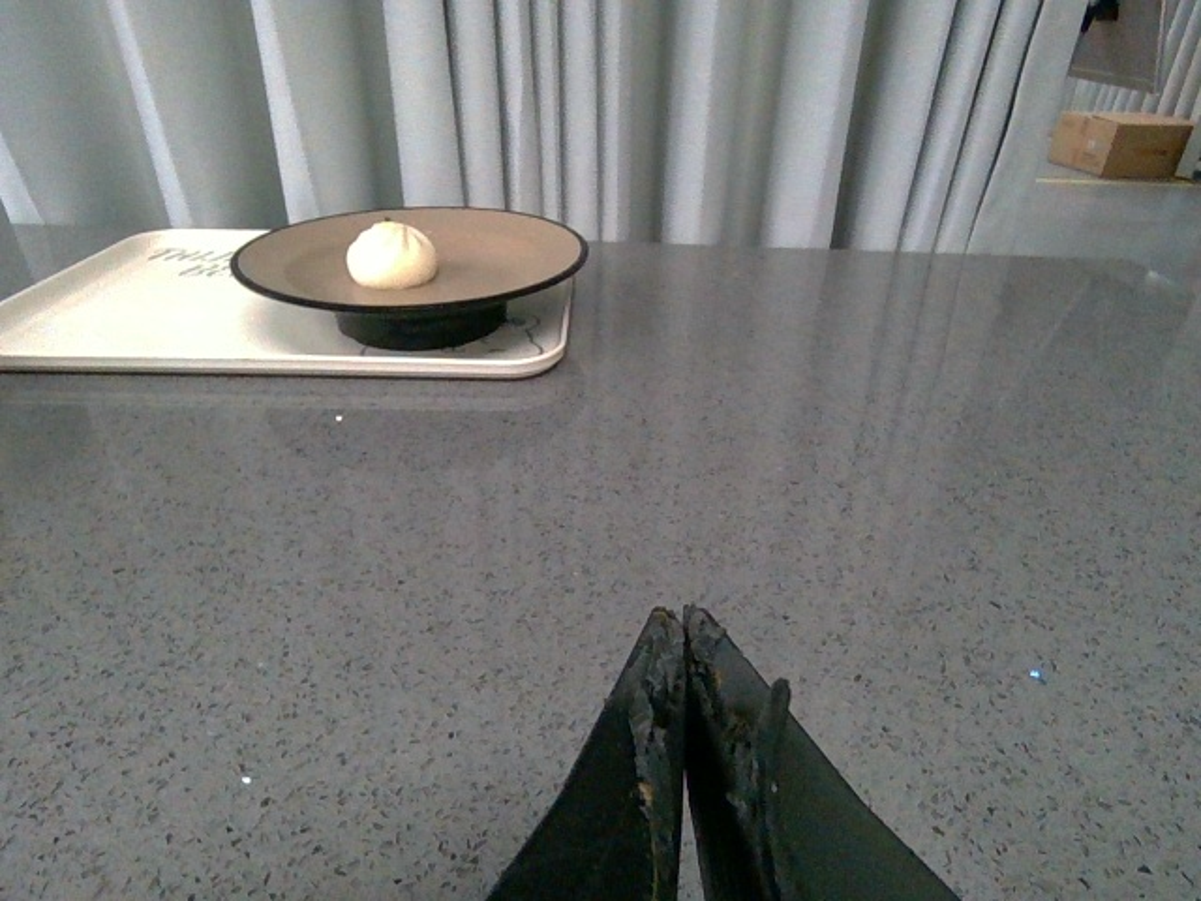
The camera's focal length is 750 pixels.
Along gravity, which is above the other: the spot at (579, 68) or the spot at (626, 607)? It's the spot at (579, 68).
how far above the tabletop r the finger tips I'd estimate 12.0 centimeters.
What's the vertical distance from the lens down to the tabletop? The camera is at 19.2 centimeters.
